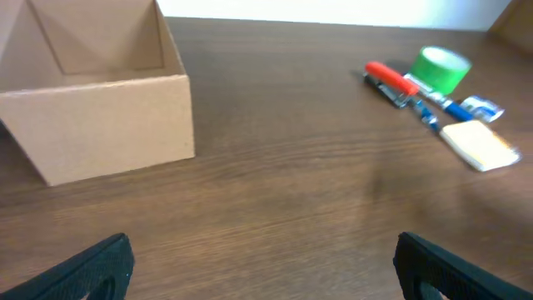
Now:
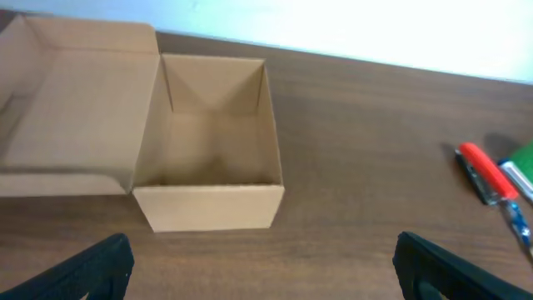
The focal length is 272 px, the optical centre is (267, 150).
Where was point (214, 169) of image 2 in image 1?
hidden
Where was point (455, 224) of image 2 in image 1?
[377, 126]
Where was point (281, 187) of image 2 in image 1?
[184, 76]
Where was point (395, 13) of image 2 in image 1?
out of view
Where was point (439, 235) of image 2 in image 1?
[365, 136]
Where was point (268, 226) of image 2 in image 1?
[193, 155]
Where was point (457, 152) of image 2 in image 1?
[365, 74]
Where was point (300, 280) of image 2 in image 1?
[238, 196]
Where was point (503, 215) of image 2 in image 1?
[413, 113]
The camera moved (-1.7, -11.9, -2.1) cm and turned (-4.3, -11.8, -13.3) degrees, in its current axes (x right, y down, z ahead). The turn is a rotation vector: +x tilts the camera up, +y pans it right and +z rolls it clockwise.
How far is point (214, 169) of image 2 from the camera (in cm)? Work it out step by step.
Match in image 1: hidden, so can't triangulate
Depth by eye ≈ 36.5 cm
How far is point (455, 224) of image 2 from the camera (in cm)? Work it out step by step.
Match in image 1: (377, 126)
Lens distortion: small
With the camera's turn undone = (377, 126) rotated by (4.3, 11.8, 13.3) degrees = (455, 138)
Parallax in y = 138 - 224 = -86 px
Pixels from centre = 138 - 150 = -12 px
Depth = (focal length × move down - pixels from centre × move ahead) / parallax = (272 × (-11.9) - (-12) × (-2.1)) / (-86) = (-3236.8 - 25.2) / (-86) = -3262 / (-86) = 37.9 cm
